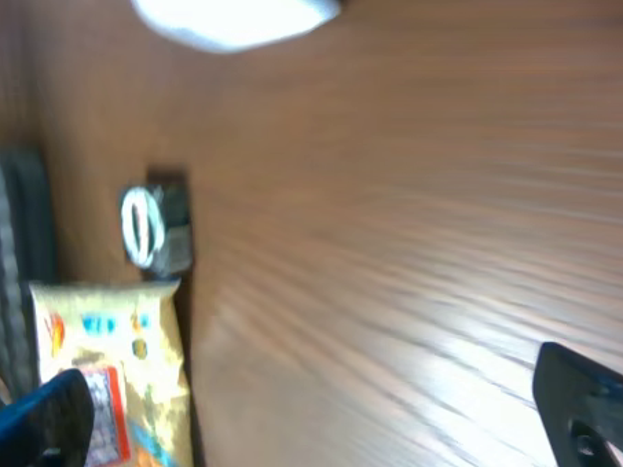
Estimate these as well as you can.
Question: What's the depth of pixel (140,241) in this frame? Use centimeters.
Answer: around 34.1cm

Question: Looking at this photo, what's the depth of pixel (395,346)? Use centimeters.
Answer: around 23.0cm

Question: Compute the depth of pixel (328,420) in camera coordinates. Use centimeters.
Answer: around 27.2cm

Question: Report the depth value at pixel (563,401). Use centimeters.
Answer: around 8.6cm

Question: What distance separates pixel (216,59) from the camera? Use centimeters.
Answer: around 28.3cm

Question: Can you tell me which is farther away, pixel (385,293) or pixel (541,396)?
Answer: pixel (385,293)

